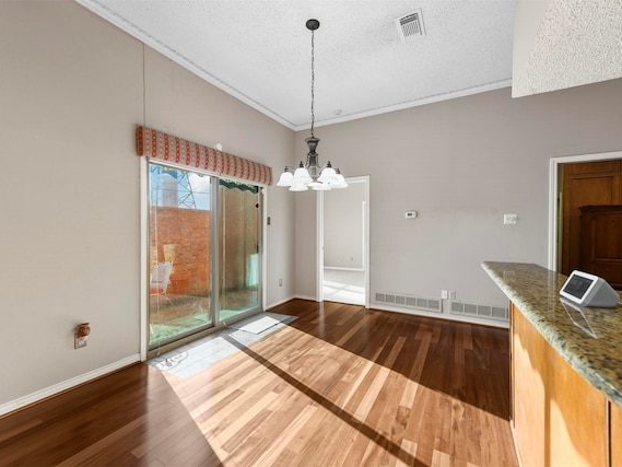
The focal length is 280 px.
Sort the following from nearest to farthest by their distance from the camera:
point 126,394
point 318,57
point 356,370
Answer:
point 126,394
point 356,370
point 318,57

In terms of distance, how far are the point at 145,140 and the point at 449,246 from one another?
3.93 metres

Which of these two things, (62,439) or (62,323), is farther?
(62,323)

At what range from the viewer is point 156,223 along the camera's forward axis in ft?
9.61

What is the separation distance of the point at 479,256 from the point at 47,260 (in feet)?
15.1

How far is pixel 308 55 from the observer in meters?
3.04

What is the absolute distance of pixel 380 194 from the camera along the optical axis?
4456mm

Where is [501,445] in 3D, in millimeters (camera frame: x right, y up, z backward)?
(1156, -1289, -1715)

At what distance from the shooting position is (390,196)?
173 inches

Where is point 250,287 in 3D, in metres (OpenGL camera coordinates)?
(-0.91, -0.81, -4.24)

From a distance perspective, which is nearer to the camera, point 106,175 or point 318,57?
point 106,175

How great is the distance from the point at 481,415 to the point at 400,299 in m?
2.34

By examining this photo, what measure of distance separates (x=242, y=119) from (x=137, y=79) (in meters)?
1.46

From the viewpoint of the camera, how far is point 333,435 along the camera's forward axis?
179 cm

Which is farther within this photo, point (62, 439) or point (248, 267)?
point (248, 267)

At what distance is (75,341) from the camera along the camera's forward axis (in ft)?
7.48

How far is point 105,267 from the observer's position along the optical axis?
8.15 feet

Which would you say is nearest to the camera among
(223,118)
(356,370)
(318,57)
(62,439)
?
(62,439)

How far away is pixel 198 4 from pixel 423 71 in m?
2.53

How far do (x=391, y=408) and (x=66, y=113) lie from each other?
338cm

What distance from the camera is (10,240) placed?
195 centimetres

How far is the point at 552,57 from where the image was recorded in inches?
51.6

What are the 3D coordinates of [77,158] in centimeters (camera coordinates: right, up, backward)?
(-191, 62, -229)
